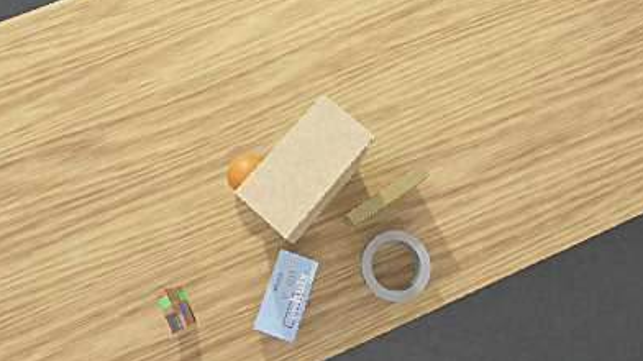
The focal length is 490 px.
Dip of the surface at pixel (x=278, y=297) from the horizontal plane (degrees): 0
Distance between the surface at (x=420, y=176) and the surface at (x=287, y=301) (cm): 27.2
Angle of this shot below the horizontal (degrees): 81
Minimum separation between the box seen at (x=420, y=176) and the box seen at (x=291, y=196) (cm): 3.4
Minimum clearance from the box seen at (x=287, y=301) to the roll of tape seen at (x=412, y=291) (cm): 6.5
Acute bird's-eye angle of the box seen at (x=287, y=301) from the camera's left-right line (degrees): 71
